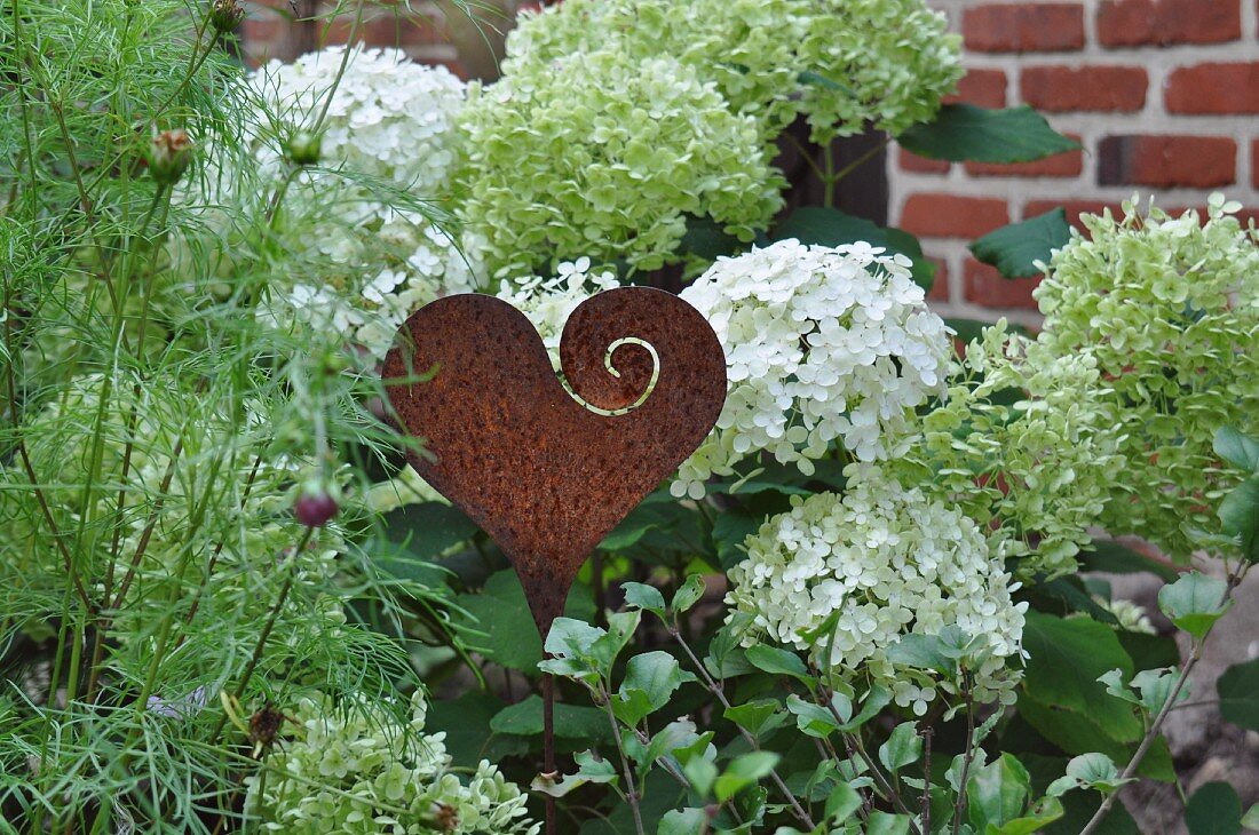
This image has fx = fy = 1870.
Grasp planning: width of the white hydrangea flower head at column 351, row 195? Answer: roughly 17.6 cm
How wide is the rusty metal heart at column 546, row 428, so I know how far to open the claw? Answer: roughly 17.3 cm
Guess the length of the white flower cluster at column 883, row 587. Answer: roughly 16.1 cm
